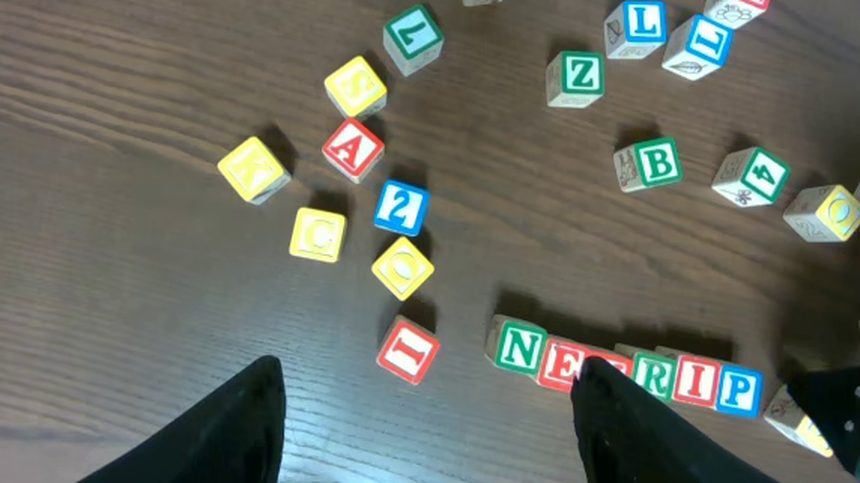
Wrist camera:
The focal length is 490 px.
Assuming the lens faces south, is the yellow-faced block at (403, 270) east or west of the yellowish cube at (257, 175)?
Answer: west
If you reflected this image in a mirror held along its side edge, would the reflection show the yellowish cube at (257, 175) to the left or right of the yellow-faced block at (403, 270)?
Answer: right
